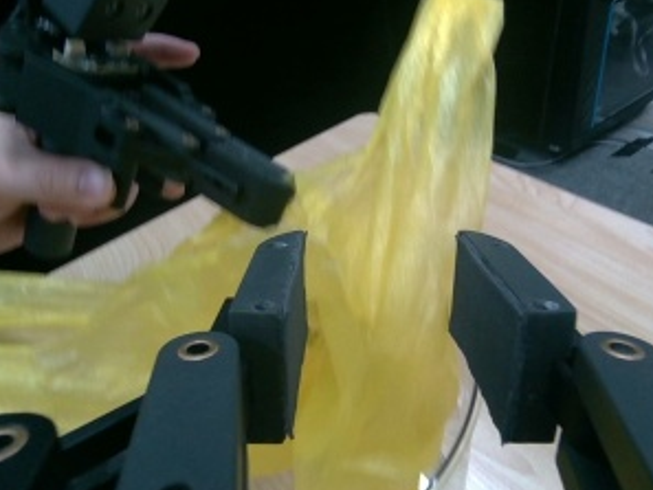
> Tell me whether point (253, 163) is closer to the camera than point (315, 154). (Y/N)
Y
> In this image, is point (605, 170) over 800 millimetres away from the camera? (Y/N)
Y
> How far back from the lens is point (47, 223) (mm)? A rough figure will do. Write numbers in words.
two hundred forty-nine millimetres
> Of point (513, 308) and point (530, 119), is the latter farther from the camera? (Y/N)
Y
> From where this photo was taken, how far away is point (566, 346) (mm)? A rough figure will do. Write numbers in words.
seventy-two millimetres
